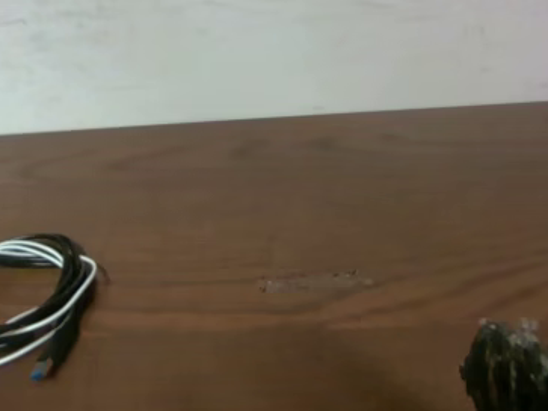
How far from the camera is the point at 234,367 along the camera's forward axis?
299 millimetres

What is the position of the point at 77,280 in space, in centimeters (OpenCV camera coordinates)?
(-14.3, 5.4, 34.2)

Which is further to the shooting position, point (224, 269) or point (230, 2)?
point (230, 2)

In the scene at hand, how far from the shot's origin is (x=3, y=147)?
0.566m

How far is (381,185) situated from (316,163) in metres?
0.072

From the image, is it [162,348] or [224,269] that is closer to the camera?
[162,348]

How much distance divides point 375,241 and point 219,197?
14.8 centimetres

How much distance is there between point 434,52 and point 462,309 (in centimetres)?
35.2

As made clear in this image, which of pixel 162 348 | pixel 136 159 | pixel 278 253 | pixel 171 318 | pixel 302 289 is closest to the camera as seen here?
pixel 162 348

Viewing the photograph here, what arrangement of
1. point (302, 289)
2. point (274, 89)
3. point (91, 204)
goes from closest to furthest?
point (302, 289), point (91, 204), point (274, 89)

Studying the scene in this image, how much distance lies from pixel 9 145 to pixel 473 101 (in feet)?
1.867

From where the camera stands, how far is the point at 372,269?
374 millimetres

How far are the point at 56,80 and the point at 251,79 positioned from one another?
23.6 centimetres

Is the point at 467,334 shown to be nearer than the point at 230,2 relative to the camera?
Yes

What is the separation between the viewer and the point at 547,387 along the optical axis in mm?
78

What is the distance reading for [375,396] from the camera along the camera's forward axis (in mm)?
284

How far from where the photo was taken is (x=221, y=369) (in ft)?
0.976

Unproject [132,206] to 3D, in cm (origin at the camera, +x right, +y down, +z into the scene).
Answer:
(-13.4, 0.1, 45.0)

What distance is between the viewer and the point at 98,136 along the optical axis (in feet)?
1.913

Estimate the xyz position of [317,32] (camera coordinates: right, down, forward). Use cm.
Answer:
(4.8, -19.6, 56.4)

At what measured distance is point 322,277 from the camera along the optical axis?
36.8cm

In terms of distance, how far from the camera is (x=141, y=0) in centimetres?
52.8

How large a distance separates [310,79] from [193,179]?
202 millimetres
